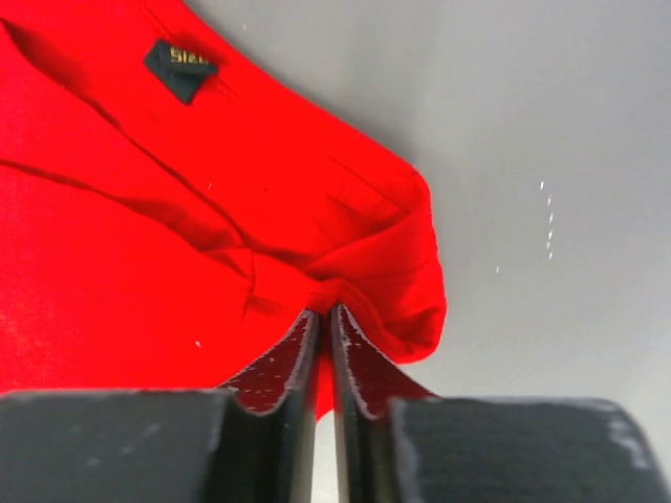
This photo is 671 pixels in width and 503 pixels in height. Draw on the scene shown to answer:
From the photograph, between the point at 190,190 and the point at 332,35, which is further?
the point at 190,190

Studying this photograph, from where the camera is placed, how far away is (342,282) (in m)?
0.145

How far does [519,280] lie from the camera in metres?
0.148

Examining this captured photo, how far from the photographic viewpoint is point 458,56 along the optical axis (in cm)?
12.2

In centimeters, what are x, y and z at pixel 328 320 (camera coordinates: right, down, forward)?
(-0.2, 2.2, 14.0)

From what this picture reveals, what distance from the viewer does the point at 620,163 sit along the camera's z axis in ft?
0.437

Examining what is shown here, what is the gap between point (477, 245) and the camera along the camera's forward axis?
143 mm

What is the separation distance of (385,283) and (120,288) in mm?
99

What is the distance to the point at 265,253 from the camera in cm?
14.5

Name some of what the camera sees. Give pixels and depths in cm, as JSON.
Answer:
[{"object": "dark neck label", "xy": [180, 65], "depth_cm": 12.2}]

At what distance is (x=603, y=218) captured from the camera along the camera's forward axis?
5.51 inches

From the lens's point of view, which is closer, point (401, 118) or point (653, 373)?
point (401, 118)

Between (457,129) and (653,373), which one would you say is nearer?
(457,129)

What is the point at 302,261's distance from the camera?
0.146 meters

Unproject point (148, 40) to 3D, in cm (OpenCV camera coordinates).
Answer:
(-5.7, -6.5, 12.3)

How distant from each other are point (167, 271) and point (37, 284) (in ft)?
0.174

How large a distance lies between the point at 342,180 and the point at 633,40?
0.096 meters

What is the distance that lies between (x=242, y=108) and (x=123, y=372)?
11.6cm
